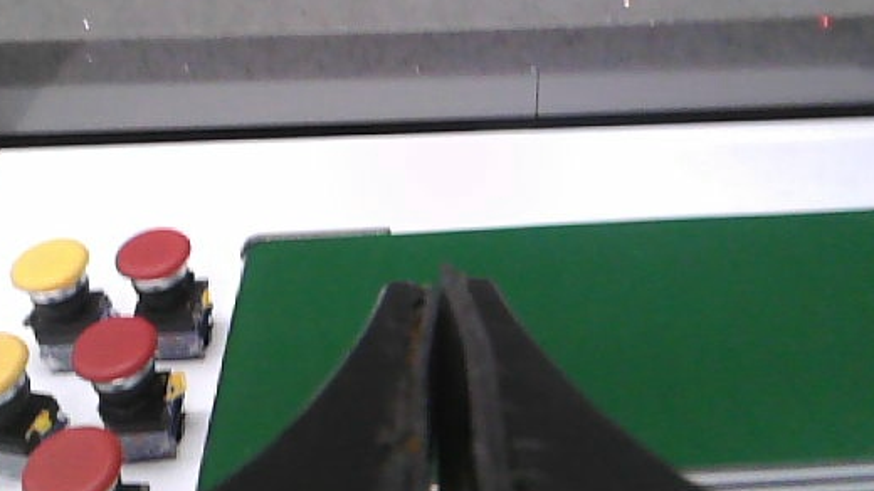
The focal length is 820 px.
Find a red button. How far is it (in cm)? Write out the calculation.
Pixel: (74, 464)
Edge pixels: (24, 469), (120, 469)
Span in pixels = 120 - 24 = 96 px
Actual span: about 3.8 cm
Distance from the camera = focal length * actual span / span in pixels = 820 * 3.8 / 96 = 32.5 cm
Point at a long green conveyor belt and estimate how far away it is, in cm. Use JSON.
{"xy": [804, 338], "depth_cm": 37.9}
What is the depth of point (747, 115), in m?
0.635
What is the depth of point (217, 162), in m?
0.613
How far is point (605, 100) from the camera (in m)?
0.623
